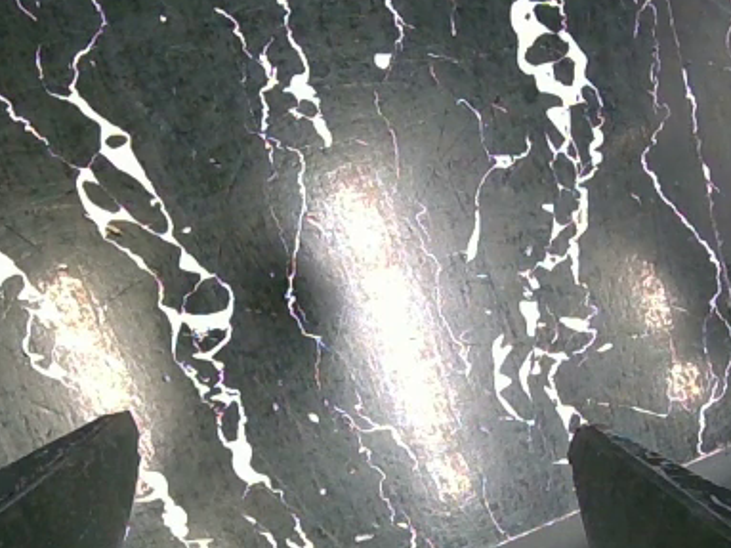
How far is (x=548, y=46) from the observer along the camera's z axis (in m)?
0.28

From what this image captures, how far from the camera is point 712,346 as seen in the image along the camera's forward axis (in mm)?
309

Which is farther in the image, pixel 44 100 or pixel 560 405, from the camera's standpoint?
pixel 560 405

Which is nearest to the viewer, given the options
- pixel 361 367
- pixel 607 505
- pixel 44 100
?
pixel 607 505

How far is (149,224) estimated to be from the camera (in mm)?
264

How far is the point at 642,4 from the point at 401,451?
0.19 m

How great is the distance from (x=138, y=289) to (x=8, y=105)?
7.3 centimetres

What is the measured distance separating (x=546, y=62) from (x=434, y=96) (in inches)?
1.78

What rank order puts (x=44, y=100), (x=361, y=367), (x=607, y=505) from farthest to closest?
(x=361, y=367) → (x=44, y=100) → (x=607, y=505)

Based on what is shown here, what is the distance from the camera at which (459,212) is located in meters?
0.28

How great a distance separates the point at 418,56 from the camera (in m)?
0.28

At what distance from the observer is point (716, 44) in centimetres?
29.7

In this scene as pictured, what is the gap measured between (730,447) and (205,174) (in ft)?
0.81

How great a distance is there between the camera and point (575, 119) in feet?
0.95

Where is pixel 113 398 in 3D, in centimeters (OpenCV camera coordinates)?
(-9.1, 4.5, 26.7)

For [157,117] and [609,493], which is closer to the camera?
[609,493]

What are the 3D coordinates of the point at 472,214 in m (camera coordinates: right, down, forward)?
(0.040, -0.022, 0.285)

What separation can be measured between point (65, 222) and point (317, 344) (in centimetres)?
9.8

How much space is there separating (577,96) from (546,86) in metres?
0.01

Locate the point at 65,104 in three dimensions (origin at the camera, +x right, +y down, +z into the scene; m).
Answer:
(-0.101, -0.057, 0.256)

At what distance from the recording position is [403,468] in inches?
11.39

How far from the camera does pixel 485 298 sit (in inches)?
11.38
